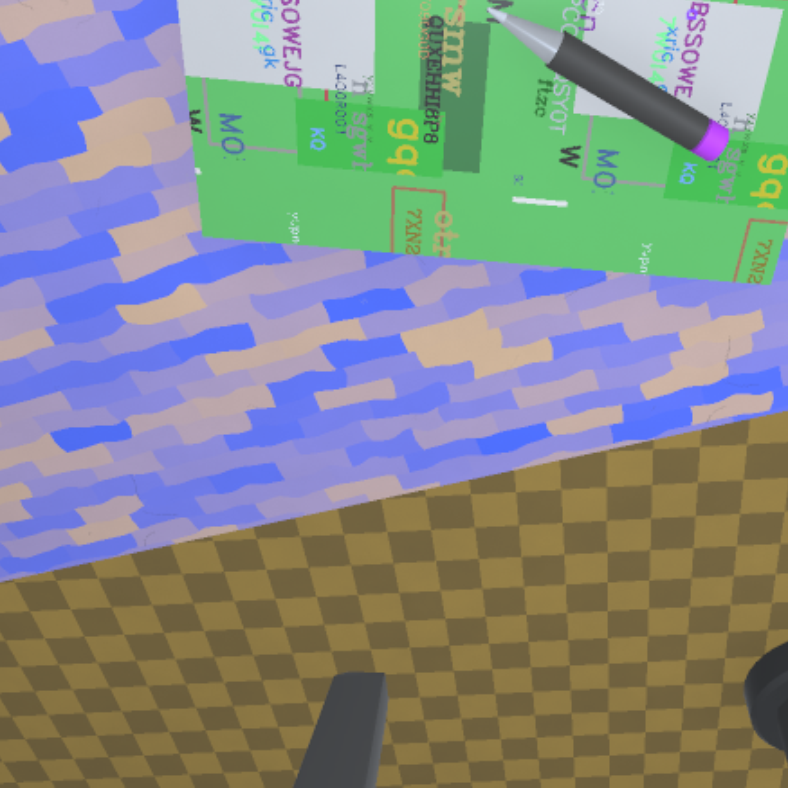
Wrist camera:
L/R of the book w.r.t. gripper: left
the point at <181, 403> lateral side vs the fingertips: left
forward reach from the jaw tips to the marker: 0.210 metres
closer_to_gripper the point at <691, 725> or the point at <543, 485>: the point at <543, 485>
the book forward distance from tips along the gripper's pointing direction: 0.221 metres
